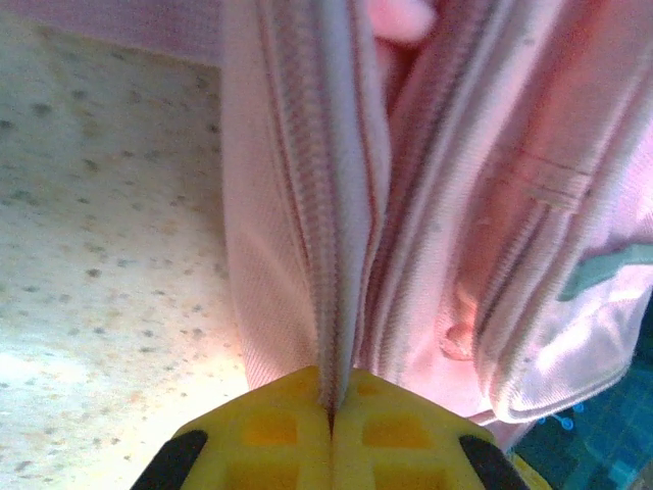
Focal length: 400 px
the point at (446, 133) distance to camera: 3.9 inches.
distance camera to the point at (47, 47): 2.8 inches.
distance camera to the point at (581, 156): 4.1 inches.
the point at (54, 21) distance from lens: 2.7 inches.
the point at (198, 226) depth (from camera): 4.3 inches.
